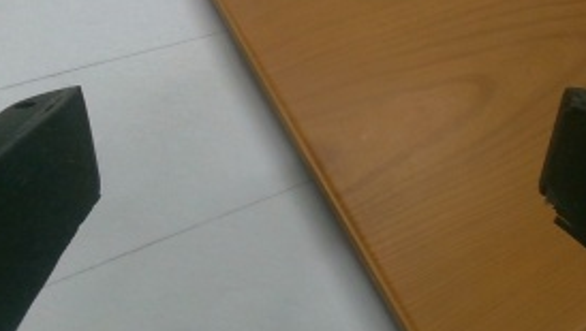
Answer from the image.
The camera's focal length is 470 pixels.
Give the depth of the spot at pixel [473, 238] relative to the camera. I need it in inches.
8.0 inches
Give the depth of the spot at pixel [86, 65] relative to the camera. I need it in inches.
8.4 inches
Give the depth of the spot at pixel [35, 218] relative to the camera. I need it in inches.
2.8 inches
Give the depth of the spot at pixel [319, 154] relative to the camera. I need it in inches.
8.2 inches
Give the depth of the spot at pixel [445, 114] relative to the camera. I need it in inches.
9.0 inches
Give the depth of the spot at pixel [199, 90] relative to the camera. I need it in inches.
8.5 inches
